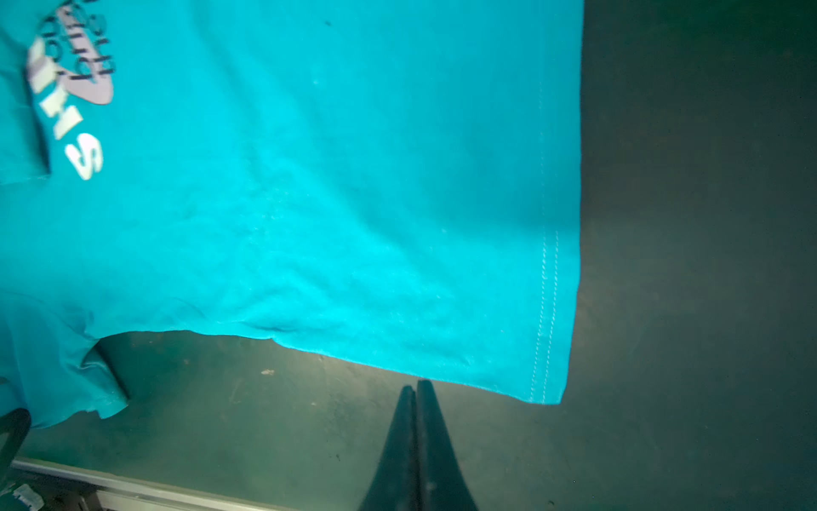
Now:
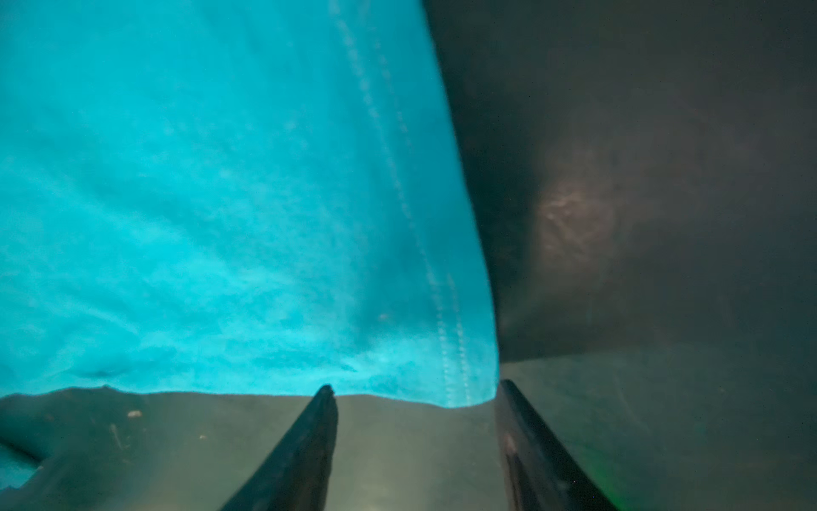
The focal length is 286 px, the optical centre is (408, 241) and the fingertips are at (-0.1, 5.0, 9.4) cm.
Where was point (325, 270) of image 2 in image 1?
[477, 294]
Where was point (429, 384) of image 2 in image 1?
[519, 383]
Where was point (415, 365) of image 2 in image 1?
[513, 368]
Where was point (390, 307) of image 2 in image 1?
[508, 326]
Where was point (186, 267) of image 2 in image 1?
[388, 273]
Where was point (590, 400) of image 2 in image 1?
[621, 419]
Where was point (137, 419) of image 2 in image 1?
[267, 377]
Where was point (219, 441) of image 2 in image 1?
[325, 410]
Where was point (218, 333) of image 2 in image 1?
[387, 319]
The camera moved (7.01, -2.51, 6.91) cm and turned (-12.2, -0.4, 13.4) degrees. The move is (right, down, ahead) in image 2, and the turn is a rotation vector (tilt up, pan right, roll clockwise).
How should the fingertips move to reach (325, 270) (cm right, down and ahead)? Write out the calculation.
Match in image 1: (477, 294)
Lens distortion: small
Without the rotation = (477, 294) rotated by (12.2, 0.4, -13.4) degrees = (482, 216)
Disparity in x = 482 - 325 = 157 px
Pixels from centre = 482 - 408 = 74 px
Depth = (focal length * move right - pixels from centre * move ahead) / disparity = (286 * 7.01 - 74 * 6.91) / 157 = (2004.86 - 511.34) / 157 = 1493.52 / 157 = 9.5 cm
Right of the camera = (x - centre x) * depth / focal length = (325 - 408) * 9.5 / 286 = -2.8 cm
Down from the camera = (y - centre y) * depth / focal length = (270 - 241) * 9.5 / 286 = 1.0 cm
Offset = (right, down, depth) - fingertips = (-2.8, 1.0, 9.5) - (-0.1, 5.0, 9.4) = (-2.7, -4.0, 0.1) cm
Would the fingertips close on that exact spot? no
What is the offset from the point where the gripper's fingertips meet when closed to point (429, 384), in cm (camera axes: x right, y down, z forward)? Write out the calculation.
Match in image 1: (519, 383)
Lens distortion: small
Without the rotation = (519, 383) rotated by (12.2, 0.4, -13.4) degrees = (535, 287)
Disparity in x = 535 - 429 = 106 px
Pixels from centre = 535 - 408 = 127 px
Depth = (focal length * move right - pixels from centre * move ahead) / disparity = (286 * 7.01 - 127 * 6.91) / 106 = (2004.86 - 877.57) / 106 = 1127.29 / 106 = 10.6 cm
Right of the camera: about 0.8 cm
Down from the camera: about 5.0 cm
Offset = (right, down, depth) - fingertips = (0.8, 5.0, 10.6) - (-0.1, 5.0, 9.4) = (0.9, 0.0, 1.2) cm
Would the fingertips close on that exact spot? maybe
